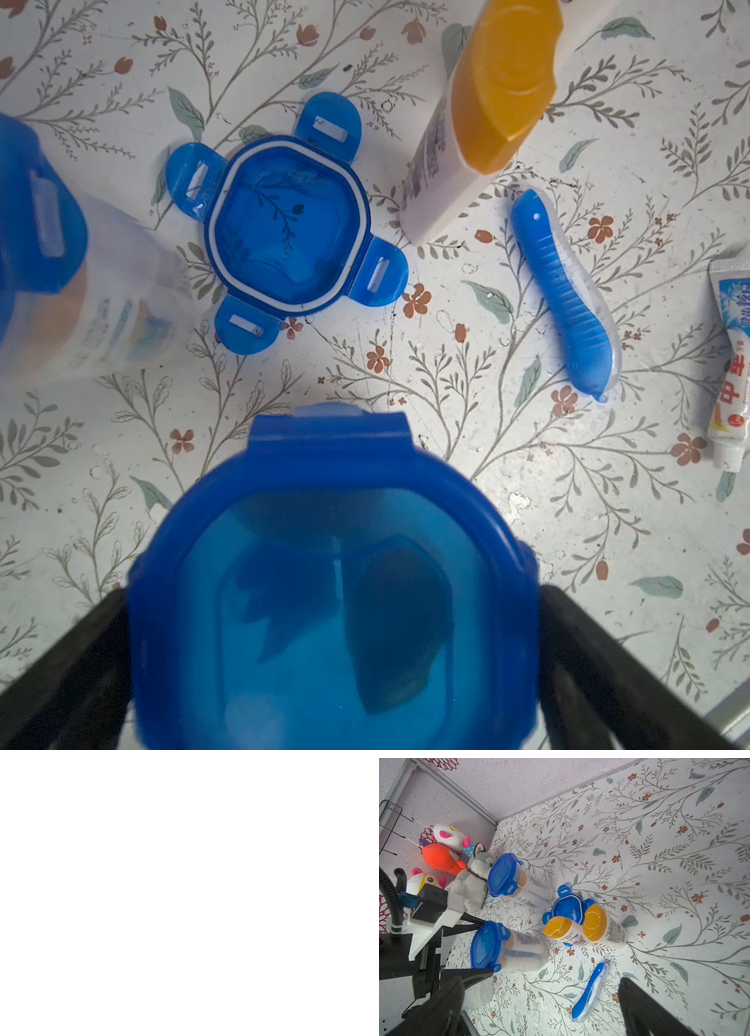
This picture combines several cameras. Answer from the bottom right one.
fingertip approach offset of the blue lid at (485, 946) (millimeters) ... 146
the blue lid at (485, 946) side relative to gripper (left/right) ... left
